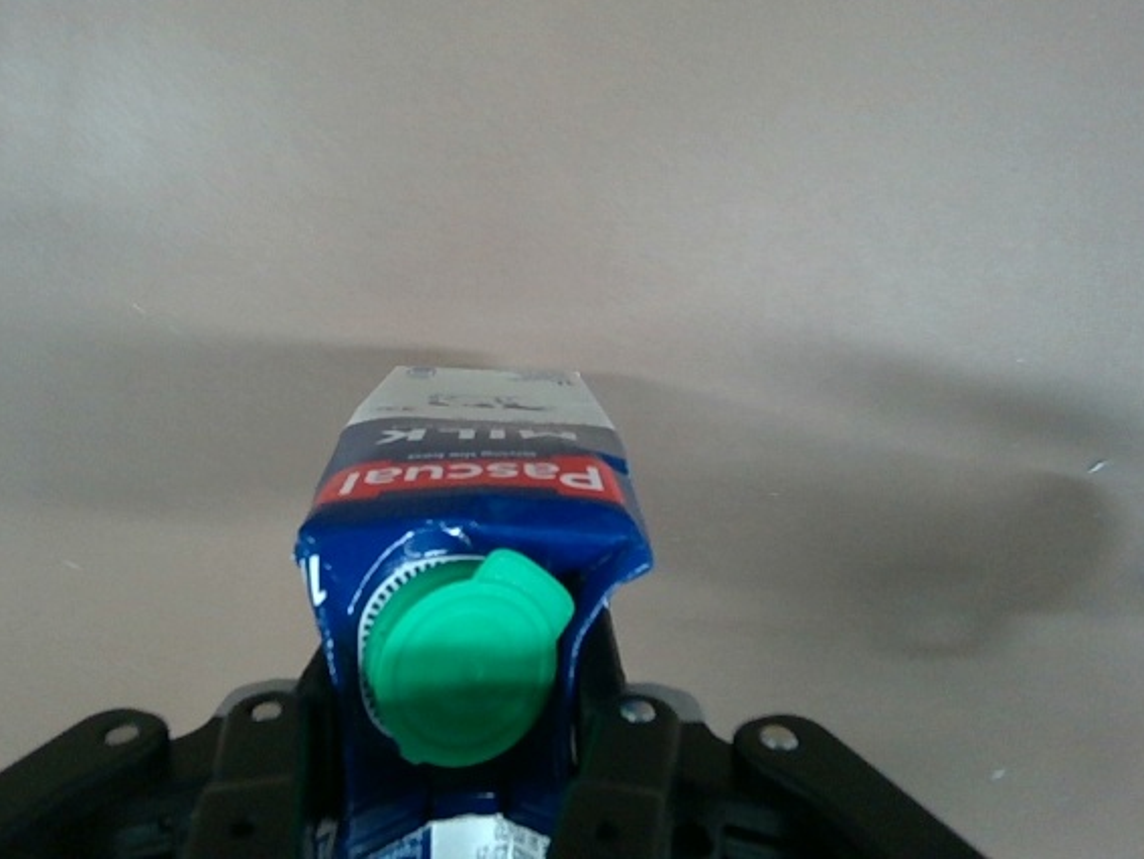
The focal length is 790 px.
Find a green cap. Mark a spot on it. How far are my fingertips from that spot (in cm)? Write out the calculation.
Where the fingertips would meet: pixel (472, 678), depth ≈ 16.4 cm
Green cap: pixel (459, 655), depth ≈ 11.9 cm
Ahead = object depth − fingertip depth = 11.9 − 16.4 = -4.5 cm
Right of the fingertips ≈ 0.1 cm
Down from the fingertips ≈ -2.1 cm
Total distance = √(ahead² + right² + down²) = √((-4.5)² + 0.1² + (-2.1)²) = 5.0 cm
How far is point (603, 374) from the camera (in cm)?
37.6
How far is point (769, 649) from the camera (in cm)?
40.9
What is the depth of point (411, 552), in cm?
12.3
